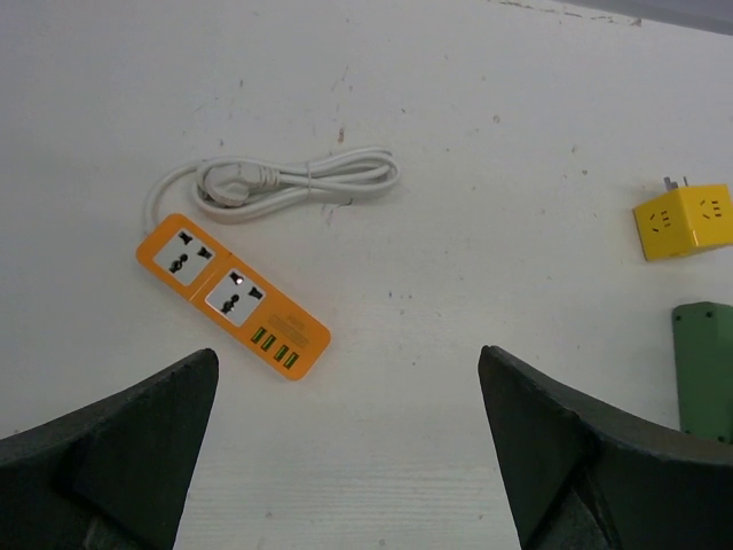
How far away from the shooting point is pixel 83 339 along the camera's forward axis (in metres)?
0.340

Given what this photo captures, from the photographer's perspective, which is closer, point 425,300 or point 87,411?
point 87,411

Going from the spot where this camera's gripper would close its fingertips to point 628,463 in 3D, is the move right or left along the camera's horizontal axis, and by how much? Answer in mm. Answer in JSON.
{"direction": "right", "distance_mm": 46}

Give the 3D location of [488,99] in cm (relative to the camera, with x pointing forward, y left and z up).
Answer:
(45.6, -11.8, 18.4)

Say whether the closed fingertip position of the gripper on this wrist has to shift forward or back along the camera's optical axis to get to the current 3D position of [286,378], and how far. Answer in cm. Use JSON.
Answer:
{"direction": "forward", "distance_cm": 21.6}

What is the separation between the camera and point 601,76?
0.491m

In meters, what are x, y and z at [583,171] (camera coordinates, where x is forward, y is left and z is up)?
(0.462, -0.218, 0.112)

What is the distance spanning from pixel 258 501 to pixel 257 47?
396mm

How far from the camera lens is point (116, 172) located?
36.9cm

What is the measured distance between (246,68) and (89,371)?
0.293 m

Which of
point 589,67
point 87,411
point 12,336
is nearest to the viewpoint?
point 87,411

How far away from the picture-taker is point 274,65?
1.364 feet

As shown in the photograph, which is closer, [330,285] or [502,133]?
[330,285]

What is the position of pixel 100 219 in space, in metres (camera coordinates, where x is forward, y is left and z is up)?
(0.359, 0.222, 0.048)

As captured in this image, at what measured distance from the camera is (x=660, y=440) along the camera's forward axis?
7.3 centimetres

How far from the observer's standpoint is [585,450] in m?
0.078

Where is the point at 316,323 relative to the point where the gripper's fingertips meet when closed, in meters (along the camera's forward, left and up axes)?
(0.198, 0.036, -0.010)

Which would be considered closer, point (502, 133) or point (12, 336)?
point (12, 336)

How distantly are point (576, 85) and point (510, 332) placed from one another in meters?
0.286

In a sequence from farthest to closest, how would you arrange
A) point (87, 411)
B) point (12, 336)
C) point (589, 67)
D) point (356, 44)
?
point (589, 67), point (356, 44), point (12, 336), point (87, 411)

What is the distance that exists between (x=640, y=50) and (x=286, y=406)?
54.8 centimetres

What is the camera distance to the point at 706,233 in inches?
15.90

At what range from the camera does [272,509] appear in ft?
1.124

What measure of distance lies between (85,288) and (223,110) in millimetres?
190

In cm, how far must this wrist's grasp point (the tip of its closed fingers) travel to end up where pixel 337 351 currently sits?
23.2

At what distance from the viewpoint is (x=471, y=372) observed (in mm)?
395

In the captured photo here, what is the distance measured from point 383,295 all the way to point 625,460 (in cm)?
32.9
